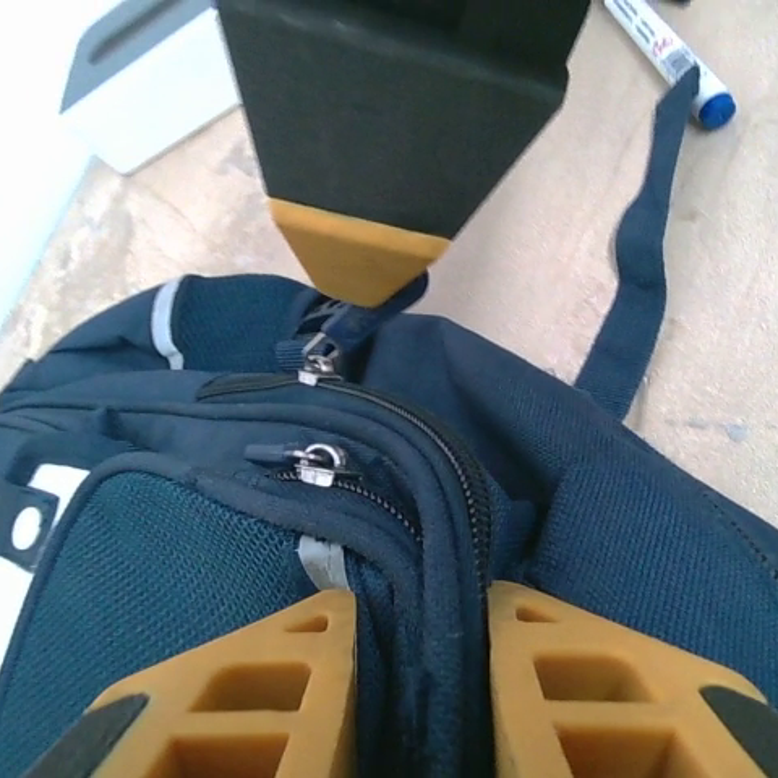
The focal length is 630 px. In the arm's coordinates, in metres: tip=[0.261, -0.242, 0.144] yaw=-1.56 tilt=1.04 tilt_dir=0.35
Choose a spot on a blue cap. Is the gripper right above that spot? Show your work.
Blue cap: at (715, 111)
Spot straight below the gripper: (417, 615)
Offset right in the image: about 0.069 m
Offset up in the image: about 0.201 m
Image right, in the arm's axes = (cos(yaw), sin(yaw)) = (cos(-1.56), sin(-1.56)) = (0.011, -1.000)
Image up, in the arm's axes = (-sin(yaw), cos(yaw)) = (1.000, 0.011)
Move = offset right * image right + offset up * image up = 0.069 * (0.011, -1.000) + 0.201 * (1.000, 0.011) = (0.202, -0.067) m
Target = tip + move = (0.261, -0.242) + (0.202, -0.067) = (0.463, -0.309) m
Distance to move = sqrt(0.202^2 + (-0.067)^2) = 0.213 m
Lined up (within 0.02 m)? 0.213 >= 0.02, so no
